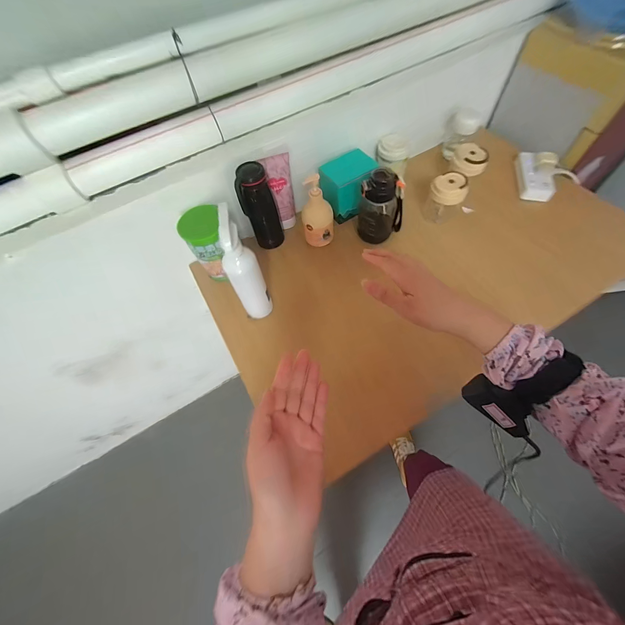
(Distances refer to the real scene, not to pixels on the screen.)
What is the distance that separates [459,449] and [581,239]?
0.78m

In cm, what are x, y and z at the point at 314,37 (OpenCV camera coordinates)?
(0.7, -60.2, 63.4)

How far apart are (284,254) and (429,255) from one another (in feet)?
1.21

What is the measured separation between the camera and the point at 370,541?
1.04 meters

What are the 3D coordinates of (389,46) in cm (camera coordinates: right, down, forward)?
(18.5, -63.5, 68.5)

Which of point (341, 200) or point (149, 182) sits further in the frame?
point (341, 200)

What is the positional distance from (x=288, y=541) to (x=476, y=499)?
496 mm

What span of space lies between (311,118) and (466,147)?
379 millimetres

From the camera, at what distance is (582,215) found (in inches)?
26.22

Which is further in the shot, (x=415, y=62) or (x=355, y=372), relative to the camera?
(x=415, y=62)

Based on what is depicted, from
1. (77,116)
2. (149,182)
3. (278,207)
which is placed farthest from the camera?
(278,207)

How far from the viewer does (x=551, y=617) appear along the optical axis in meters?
0.18

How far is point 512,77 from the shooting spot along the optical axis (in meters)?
0.76

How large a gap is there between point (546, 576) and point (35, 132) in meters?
0.95

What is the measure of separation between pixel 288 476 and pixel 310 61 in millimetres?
823

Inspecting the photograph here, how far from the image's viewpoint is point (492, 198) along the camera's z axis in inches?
28.81

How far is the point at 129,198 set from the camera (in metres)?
0.58

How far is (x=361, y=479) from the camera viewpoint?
1.14 meters

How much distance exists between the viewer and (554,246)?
2.125 feet

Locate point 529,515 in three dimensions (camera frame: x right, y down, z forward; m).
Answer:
(0.774, 0.723, 0.985)

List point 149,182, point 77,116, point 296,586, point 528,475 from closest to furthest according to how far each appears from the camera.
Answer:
point 296,586, point 77,116, point 149,182, point 528,475

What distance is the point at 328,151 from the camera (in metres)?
0.75

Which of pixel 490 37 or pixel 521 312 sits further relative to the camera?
pixel 490 37
